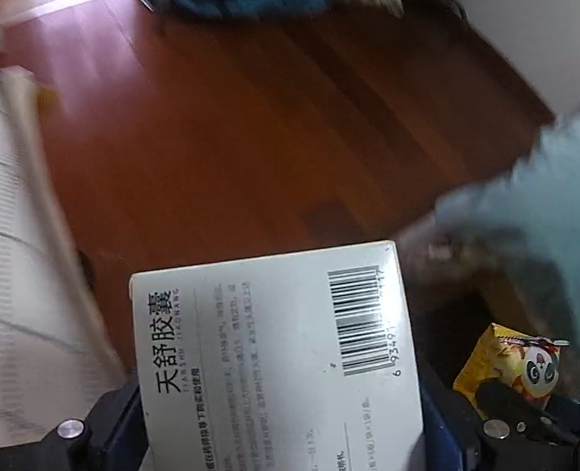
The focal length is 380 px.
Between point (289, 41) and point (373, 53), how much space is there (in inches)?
12.33

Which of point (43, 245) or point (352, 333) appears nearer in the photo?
point (352, 333)

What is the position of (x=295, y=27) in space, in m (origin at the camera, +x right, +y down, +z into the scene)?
(0.021, -0.708, 1.125)

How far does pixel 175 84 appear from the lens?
0.87 m

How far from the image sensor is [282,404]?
78 millimetres

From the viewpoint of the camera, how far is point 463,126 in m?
1.14

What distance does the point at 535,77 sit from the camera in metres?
1.37

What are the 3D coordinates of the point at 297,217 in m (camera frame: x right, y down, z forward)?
(0.016, -0.037, 0.791)

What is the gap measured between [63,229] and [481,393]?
0.33 m

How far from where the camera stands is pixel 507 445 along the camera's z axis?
0.06 m

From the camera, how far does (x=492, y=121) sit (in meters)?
1.23

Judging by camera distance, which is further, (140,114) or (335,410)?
(140,114)

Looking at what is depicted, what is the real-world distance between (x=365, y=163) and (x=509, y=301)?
573 mm

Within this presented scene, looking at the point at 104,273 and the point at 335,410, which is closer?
the point at 335,410

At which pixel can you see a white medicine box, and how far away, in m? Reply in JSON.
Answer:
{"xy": [279, 401], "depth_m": 0.078}

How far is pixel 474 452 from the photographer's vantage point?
6.3 centimetres

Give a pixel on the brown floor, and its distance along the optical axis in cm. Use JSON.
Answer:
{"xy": [255, 134], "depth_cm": 86.2}

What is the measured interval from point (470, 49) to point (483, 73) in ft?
0.60

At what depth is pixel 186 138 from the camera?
0.80m
